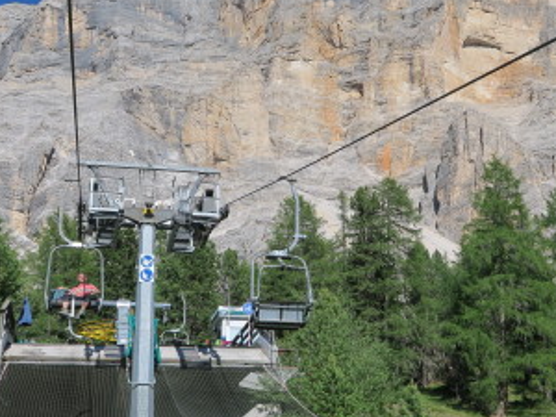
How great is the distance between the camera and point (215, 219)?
14587 millimetres

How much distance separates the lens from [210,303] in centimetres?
4691

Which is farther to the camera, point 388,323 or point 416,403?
point 388,323

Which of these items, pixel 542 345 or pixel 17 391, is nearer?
pixel 17 391

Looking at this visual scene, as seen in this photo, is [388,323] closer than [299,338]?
No

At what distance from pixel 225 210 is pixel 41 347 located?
8.27 metres

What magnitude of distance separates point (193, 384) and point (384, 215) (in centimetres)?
2505

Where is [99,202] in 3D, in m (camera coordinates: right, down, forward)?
(-3.50, -0.09, 14.35)

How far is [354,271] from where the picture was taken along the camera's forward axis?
3953 cm

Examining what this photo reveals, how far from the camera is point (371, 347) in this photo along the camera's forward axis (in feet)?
80.3

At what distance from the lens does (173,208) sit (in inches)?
569

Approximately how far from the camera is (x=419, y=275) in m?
42.8

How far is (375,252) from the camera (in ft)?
132

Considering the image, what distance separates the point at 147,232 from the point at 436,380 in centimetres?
3651

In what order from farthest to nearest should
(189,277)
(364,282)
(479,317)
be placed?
1. (189,277)
2. (364,282)
3. (479,317)

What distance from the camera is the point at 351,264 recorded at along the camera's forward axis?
4055 centimetres

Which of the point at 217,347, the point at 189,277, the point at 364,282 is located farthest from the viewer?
the point at 189,277

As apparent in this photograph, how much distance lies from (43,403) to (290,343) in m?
10.5

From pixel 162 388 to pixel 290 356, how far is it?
768cm

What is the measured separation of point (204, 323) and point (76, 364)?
2575 cm

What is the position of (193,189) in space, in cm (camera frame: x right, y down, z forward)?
(-166, -35, 1447)

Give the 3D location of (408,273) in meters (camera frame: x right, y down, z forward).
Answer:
(7.70, 3.86, 42.96)

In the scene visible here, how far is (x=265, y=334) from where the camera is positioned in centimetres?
2513
